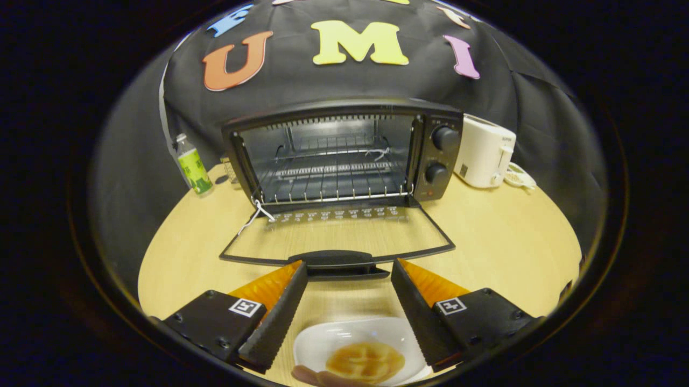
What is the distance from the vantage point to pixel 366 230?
0.867ft

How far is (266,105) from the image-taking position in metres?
0.46

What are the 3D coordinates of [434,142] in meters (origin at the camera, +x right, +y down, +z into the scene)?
(0.113, -0.089, 0.202)

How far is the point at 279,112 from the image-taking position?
0.17 m

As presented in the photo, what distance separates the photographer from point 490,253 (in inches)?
7.77

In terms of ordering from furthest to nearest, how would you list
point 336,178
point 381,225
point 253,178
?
point 336,178
point 381,225
point 253,178

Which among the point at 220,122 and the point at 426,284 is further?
the point at 220,122

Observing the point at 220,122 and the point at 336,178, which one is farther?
the point at 220,122

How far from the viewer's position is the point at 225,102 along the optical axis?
41.3 cm

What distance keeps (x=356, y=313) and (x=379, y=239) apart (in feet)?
0.41

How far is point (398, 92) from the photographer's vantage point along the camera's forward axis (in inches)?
18.85

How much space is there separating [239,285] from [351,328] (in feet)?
0.52

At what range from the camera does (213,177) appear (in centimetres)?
45.7

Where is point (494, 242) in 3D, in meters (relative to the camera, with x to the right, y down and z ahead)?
(0.249, 0.081, 0.214)

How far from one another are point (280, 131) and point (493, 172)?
0.49 m

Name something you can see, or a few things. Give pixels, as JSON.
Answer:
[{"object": "food", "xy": [365, 362]}, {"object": "table", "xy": [500, 242]}]

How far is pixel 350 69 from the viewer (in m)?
0.42

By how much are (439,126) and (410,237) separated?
185mm
